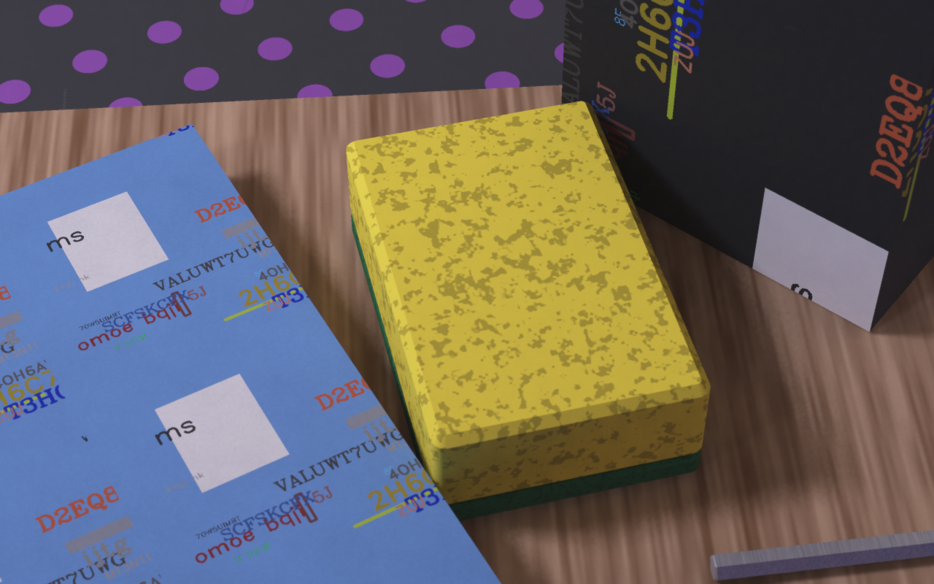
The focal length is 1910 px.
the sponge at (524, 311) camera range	0.407 meters
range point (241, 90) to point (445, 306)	0.120 meters
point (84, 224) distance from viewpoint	0.443 meters
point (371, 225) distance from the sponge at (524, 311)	0.043 meters
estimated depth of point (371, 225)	0.425 meters
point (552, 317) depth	0.405 meters
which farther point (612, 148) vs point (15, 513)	Point (612, 148)
